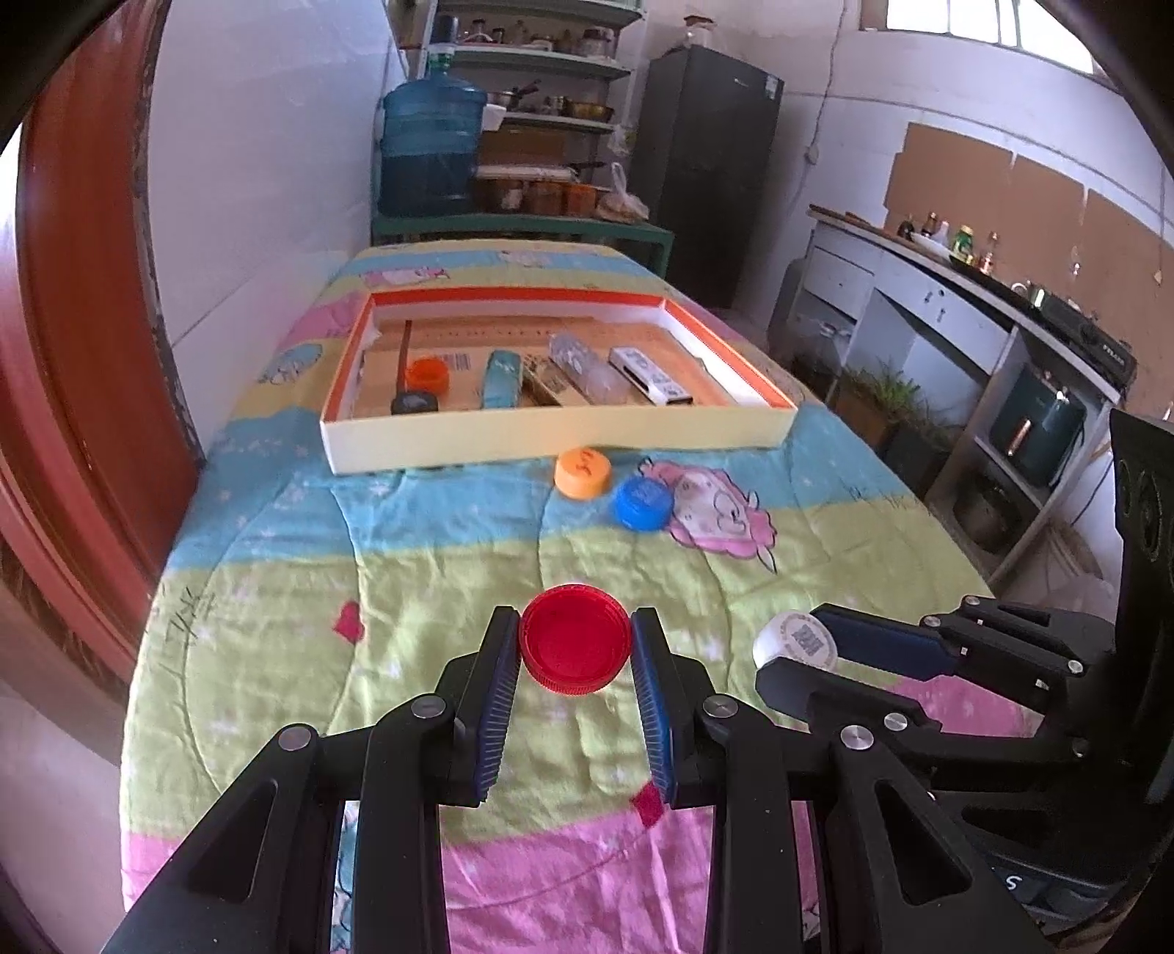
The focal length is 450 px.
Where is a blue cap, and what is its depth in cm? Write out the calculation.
Location: (643, 503)
Edges: (614, 491), (670, 516)
Apparent span = √((670 - 614)² + (516 - 491)²) = 61 px
Physical span ≈ 3.1 cm
Depth = focal length × physical span / apparent span = 450 × 3.1 / 61 = 22.9 cm
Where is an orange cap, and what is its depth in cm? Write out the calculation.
Location: (585, 472)
Edges: (554, 476), (611, 472)
Apparent span = √((611 - 554)² + (476 - 472)²) = 57 px
Physical span ≈ 3.0 cm
Depth = focal length × physical span / apparent span = 450 × 3.0 / 57 = 23.7 cm
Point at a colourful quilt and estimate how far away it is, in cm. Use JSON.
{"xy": [440, 556], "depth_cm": 19.4}
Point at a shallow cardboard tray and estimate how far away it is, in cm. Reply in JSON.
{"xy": [557, 437], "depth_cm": 24.8}
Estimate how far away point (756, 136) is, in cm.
157.6
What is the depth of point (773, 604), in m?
0.197
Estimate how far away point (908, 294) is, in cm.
95.7
